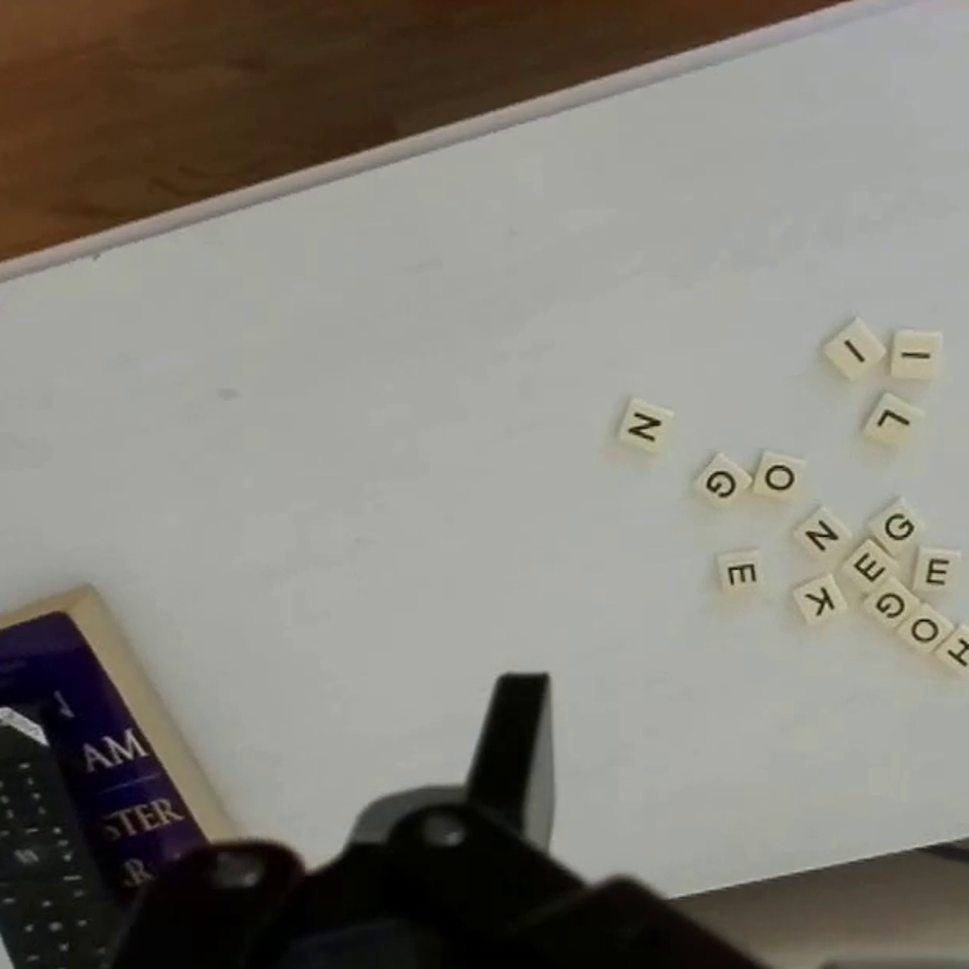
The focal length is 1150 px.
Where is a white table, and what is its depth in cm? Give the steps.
Position in the image: (393, 471)
Opposite edges: (575, 96), (737, 883)
Size in the image = √((737 − 575)² + (883 − 96)²) = 804 px
Real size ≈ 35.8 cm
Distance from the camera = focal length × real size / size in the image = 1150 × 35.8 / 804 = 51.2 cm
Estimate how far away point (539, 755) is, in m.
0.136
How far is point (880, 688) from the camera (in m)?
0.510
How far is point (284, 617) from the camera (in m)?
0.508
